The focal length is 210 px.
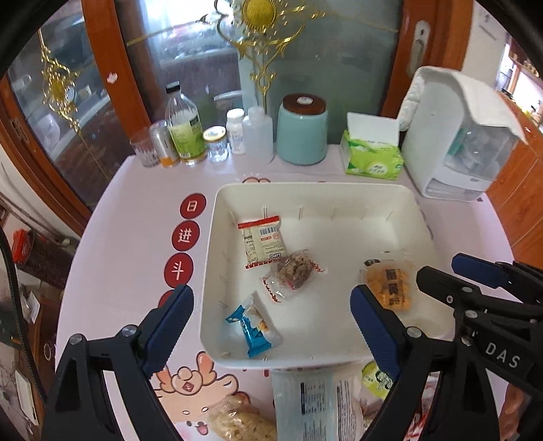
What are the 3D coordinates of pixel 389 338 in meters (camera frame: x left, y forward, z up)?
(-0.046, 0.065, -0.045)

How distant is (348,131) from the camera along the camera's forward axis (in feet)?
1.338

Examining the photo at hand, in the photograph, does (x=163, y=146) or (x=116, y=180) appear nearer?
(x=163, y=146)

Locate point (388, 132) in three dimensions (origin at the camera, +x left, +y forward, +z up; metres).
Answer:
(-0.260, 0.395, 0.197)

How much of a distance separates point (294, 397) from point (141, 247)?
1.173ft

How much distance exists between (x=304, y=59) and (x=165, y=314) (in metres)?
0.492

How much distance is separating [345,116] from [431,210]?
31.2 centimetres

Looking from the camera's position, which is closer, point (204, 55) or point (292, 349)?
point (292, 349)

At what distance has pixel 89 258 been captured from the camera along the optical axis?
33.7 centimetres

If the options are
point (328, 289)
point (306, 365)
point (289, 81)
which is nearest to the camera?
point (306, 365)

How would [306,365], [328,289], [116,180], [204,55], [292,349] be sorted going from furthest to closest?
[116,180] > [204,55] > [328,289] > [292,349] > [306,365]

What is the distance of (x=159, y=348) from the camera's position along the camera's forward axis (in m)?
0.066

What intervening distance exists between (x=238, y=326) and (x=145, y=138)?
456 millimetres

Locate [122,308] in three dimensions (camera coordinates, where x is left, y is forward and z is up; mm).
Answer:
(261, 283, -151)

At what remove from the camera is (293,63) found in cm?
37.0

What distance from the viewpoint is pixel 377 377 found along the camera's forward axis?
0.683 feet

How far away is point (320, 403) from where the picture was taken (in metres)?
0.174

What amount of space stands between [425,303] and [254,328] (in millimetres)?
252

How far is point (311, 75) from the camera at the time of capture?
1.286 ft

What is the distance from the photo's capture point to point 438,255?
1.063 ft

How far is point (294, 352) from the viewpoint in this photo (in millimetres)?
252

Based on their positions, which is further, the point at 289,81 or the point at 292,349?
the point at 289,81

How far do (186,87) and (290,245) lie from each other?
0.423 metres
